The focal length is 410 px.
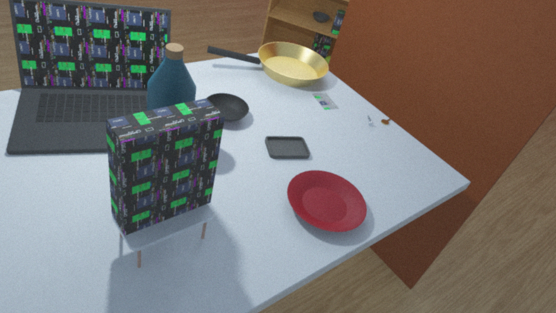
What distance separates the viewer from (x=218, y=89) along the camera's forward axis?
1210 mm

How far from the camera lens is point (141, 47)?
105.1 centimetres

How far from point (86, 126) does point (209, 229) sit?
1.297 ft

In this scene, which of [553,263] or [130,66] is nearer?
[130,66]

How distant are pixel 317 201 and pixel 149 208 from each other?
40.2 centimetres

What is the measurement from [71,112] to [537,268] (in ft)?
6.898

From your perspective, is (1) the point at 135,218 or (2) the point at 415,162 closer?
(1) the point at 135,218

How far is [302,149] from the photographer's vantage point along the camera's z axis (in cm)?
108.1

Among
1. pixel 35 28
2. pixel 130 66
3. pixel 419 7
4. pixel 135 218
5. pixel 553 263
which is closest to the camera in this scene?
pixel 135 218

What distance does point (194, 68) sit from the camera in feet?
4.158

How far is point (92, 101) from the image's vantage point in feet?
3.354

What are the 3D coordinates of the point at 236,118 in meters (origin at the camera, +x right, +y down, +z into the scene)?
(-0.113, -0.104, 1.117)

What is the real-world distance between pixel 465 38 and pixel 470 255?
1122 millimetres

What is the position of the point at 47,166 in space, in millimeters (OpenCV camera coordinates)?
(-479, 22, 854)

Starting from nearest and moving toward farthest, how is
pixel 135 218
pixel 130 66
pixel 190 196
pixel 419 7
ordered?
pixel 135 218
pixel 190 196
pixel 130 66
pixel 419 7

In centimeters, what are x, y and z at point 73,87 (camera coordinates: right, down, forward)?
(-51.8, -17.5, 104.1)

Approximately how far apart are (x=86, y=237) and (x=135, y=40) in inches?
20.61

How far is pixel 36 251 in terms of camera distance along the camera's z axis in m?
0.710

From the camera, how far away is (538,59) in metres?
1.125

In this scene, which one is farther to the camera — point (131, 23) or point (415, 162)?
point (415, 162)

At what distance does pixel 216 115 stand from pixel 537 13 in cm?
95.9

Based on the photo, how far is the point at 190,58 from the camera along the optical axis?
2735 millimetres

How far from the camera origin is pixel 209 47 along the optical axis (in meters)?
1.239
